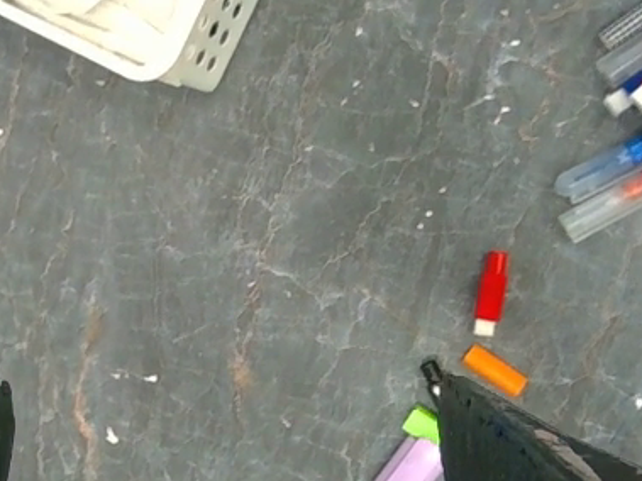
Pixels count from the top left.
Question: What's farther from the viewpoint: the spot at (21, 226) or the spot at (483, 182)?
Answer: spot at (21, 226)

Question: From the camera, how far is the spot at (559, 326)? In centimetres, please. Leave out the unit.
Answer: 36.5

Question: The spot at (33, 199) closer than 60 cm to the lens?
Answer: Yes.

